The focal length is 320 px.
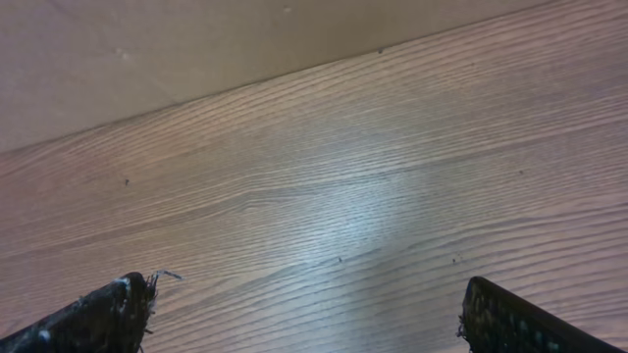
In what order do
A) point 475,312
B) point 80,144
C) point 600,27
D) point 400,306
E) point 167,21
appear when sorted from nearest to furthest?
1. point 475,312
2. point 167,21
3. point 400,306
4. point 600,27
5. point 80,144

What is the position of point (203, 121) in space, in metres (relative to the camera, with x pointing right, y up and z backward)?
(-0.153, 0.077, -0.454)

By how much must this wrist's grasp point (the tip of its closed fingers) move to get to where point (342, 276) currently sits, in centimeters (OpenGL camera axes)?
(3.8, -8.5, -28.2)

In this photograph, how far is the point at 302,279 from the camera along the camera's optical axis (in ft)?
1.259

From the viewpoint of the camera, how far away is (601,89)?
1.218ft

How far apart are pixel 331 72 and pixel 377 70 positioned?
0.062 meters

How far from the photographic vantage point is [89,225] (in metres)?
0.451

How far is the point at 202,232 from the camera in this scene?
0.419m

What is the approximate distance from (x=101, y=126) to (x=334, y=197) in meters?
0.374

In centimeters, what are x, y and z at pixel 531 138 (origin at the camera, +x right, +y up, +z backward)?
(26.0, 4.3, -37.3)

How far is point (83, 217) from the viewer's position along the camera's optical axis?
45.5cm

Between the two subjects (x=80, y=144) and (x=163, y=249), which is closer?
(x=163, y=249)

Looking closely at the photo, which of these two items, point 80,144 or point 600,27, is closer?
point 600,27

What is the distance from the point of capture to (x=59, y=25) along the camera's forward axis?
30.3 centimetres

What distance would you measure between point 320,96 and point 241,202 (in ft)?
0.578

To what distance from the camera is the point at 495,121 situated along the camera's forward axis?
0.384 m

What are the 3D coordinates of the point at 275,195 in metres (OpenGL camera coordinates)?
(-0.046, -0.027, -0.412)

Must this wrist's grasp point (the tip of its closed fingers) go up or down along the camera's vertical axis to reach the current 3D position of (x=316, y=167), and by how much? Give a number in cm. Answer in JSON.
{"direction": "up", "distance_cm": 4.5}

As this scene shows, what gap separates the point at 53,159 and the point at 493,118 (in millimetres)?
628

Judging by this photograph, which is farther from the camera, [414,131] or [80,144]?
[80,144]

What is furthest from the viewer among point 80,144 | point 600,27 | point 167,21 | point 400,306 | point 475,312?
point 80,144

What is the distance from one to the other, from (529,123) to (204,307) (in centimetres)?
45.6

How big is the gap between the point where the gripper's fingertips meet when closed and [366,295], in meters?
0.299

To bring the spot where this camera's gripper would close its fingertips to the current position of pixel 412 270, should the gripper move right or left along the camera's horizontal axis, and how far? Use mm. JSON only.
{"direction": "right", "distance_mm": 117}

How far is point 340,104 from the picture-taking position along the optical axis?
0.423 m

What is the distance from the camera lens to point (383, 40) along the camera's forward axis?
41.6 centimetres

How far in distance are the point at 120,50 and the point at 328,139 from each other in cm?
25.9
